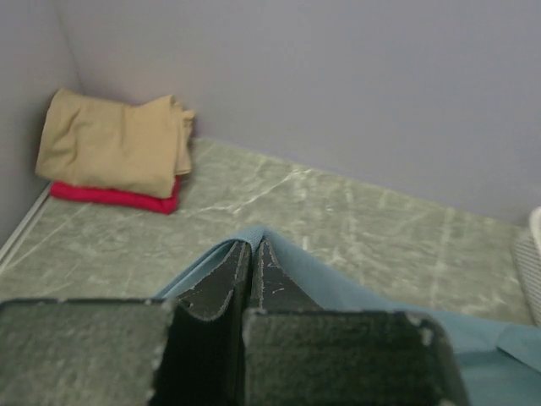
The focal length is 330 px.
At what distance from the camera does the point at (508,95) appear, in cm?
50.9 cm
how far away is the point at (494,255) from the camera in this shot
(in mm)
683 mm
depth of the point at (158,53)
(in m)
0.582 m
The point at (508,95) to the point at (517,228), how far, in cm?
36.8 cm
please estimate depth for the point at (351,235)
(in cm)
65.1 cm
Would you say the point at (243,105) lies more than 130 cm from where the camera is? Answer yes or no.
no
